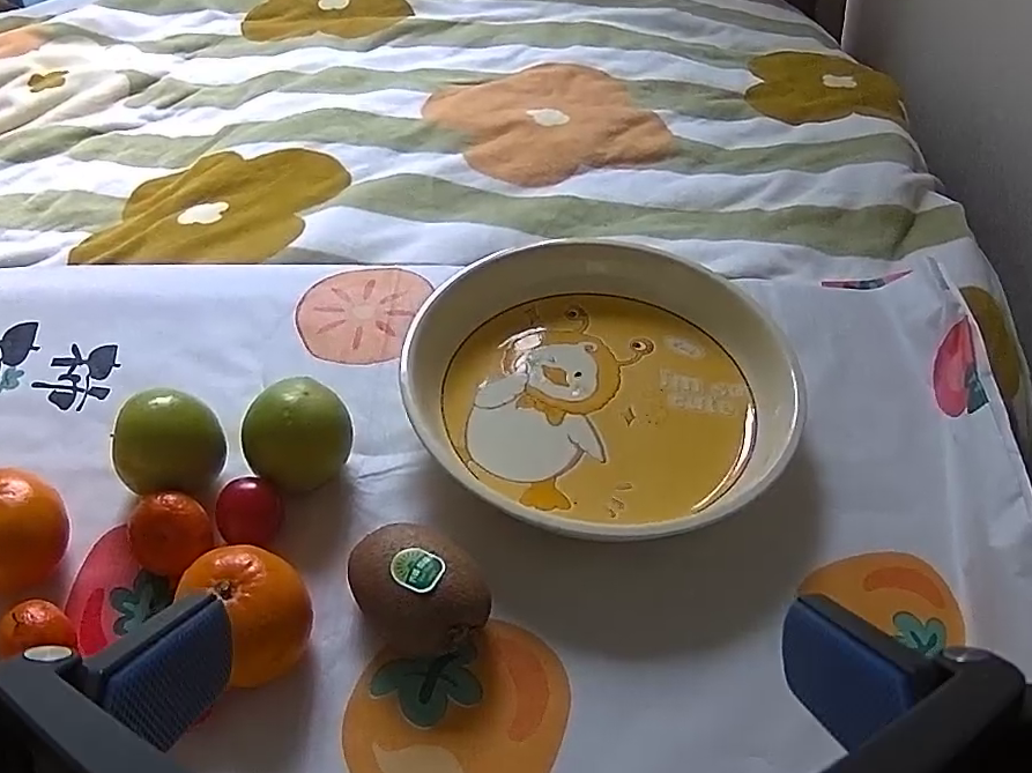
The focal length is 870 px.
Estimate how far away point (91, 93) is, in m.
1.021
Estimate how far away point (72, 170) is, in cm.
92.2
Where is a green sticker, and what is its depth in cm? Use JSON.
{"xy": [415, 571], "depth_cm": 33.8}
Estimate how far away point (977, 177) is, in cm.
104.8
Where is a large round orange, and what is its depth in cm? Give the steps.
Position in the image: (267, 596)
Edge pixels: (224, 546), (286, 672)
Span in the image = sqrt((286 - 224)^2 + (672 - 546)^2) = 140 px
Actual span: about 5.7 cm
Distance from the camera = focal length * actual span / span in the image = 870 * 5.7 / 140 = 35.4 cm
